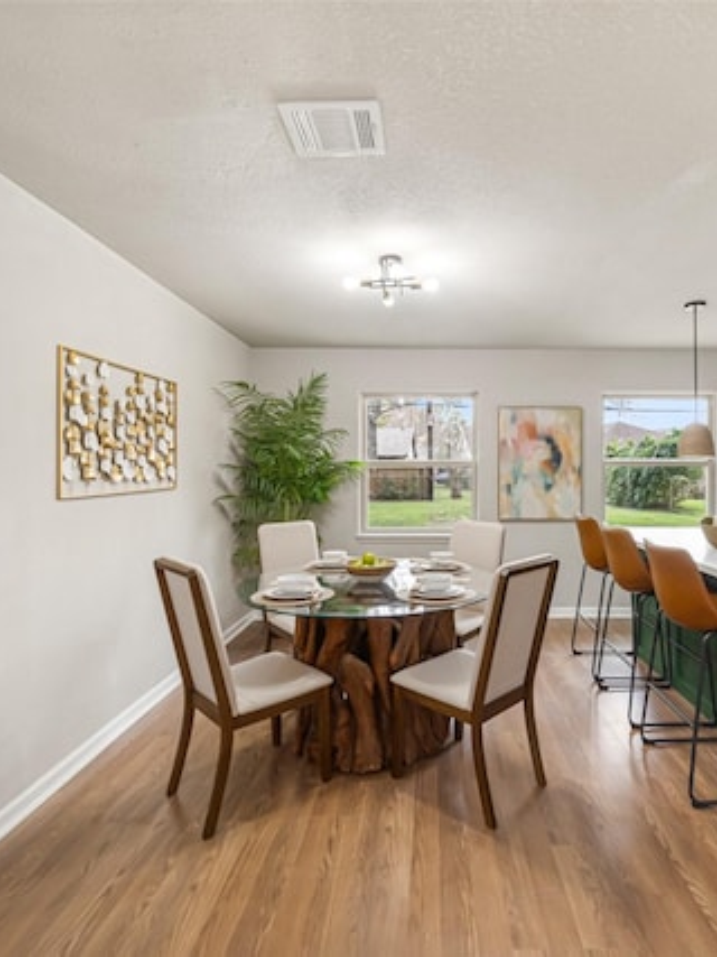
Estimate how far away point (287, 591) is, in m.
2.40
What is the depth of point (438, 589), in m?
2.43
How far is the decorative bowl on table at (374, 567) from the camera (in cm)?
266.0
